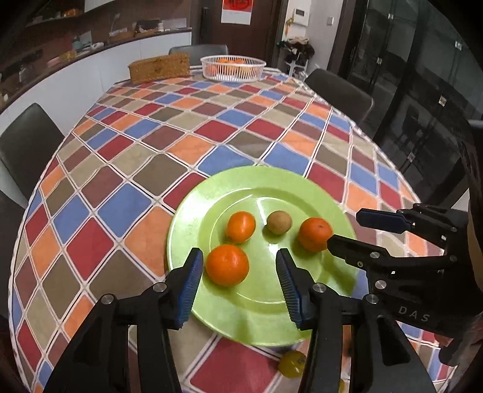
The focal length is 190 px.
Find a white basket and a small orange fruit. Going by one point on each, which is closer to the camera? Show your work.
White basket: at (250, 71), depth: about 56.3 cm
Small orange fruit: at (240, 227), depth: about 18.5 cm
Compare the depths: 18.5 < 56.3
Closer: small orange fruit
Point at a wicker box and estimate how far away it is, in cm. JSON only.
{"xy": [170, 66], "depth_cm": 54.1}
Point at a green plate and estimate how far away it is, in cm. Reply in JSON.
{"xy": [249, 313], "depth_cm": 15.0}
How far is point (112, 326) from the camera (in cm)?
4.8
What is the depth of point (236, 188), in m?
0.236
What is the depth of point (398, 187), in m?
0.312
